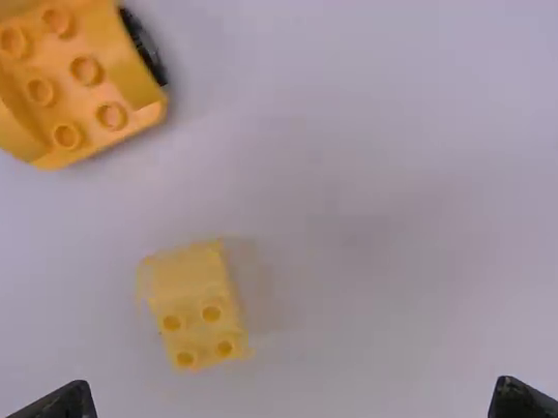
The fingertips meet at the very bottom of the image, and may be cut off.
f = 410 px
left/right distance from the fingertips to the yellow block
Answer in centimetres. A rough figure will do.
Answer:
left: 4 cm
What is the remaining forward travel for the fingers to reach the yellow block? Answer in centimetres. A rough figure will do.
Answer:
approximately 6 cm
